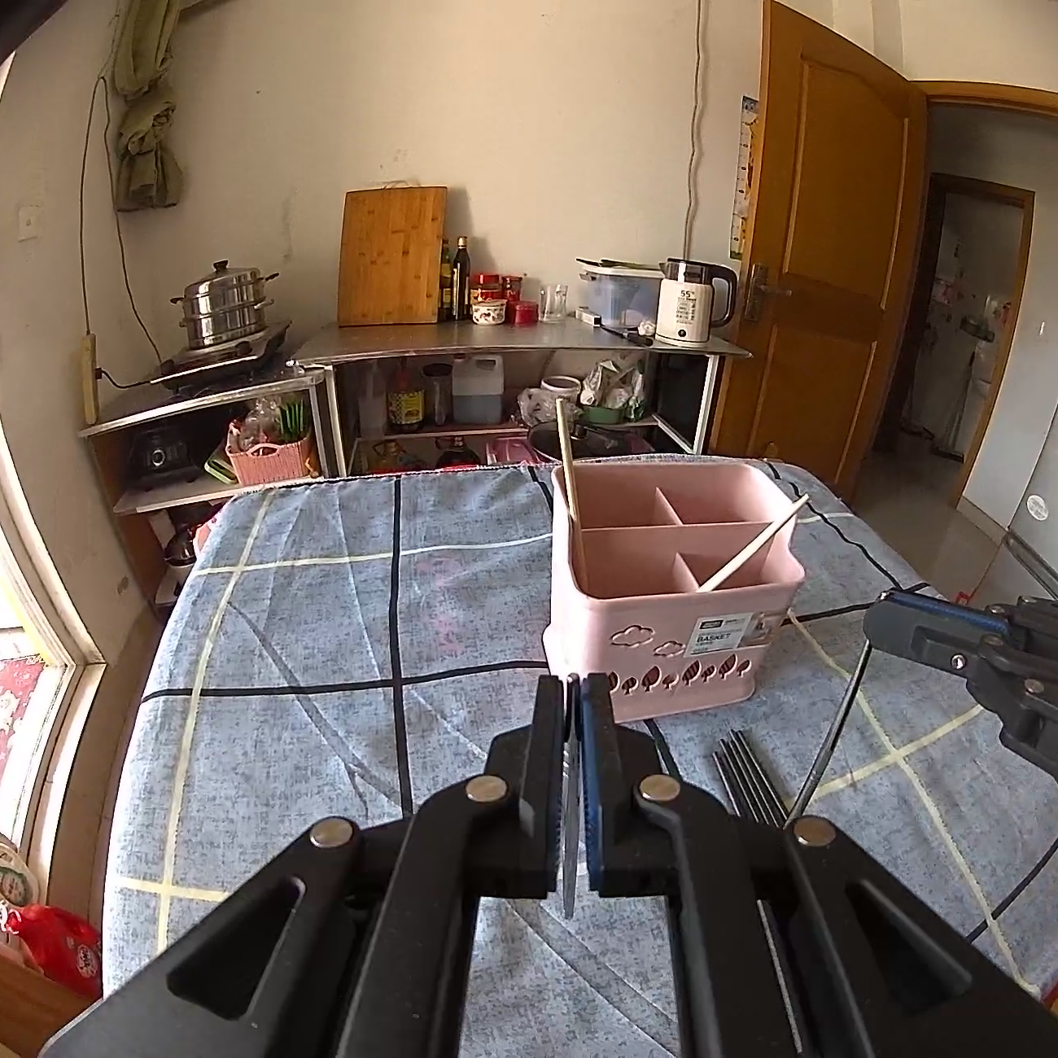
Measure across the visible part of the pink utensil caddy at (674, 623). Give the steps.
Physical size ≈ 16.9 cm
Opposite edges: (674, 463), (674, 712)
Size in the image = 712 - 463 = 249 px
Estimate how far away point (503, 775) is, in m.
0.09
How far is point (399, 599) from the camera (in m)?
0.39
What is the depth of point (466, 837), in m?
0.07
